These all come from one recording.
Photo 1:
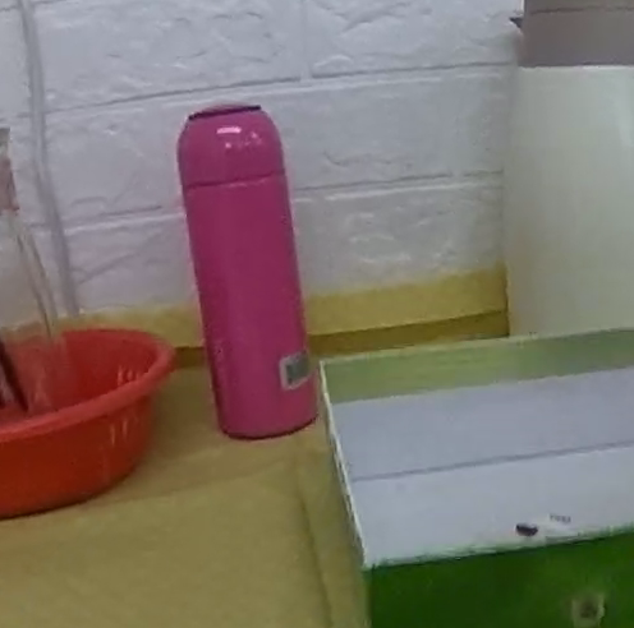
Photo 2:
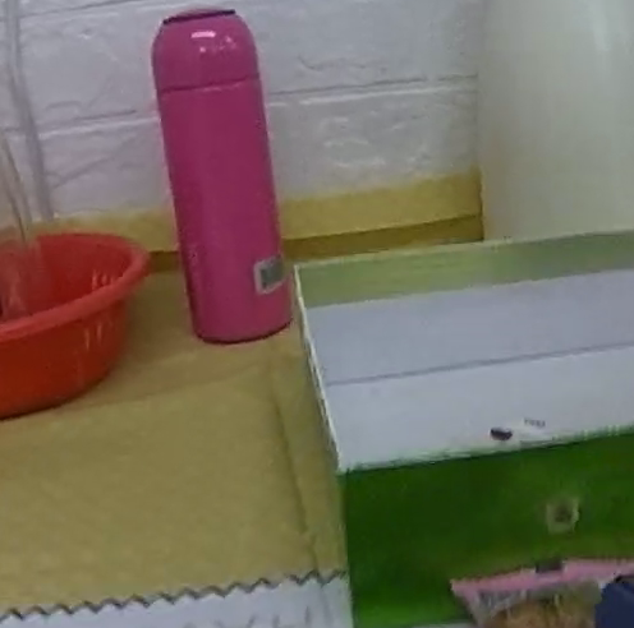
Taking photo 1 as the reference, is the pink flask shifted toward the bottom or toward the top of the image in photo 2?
toward the top
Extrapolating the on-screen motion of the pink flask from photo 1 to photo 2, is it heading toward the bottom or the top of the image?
the top
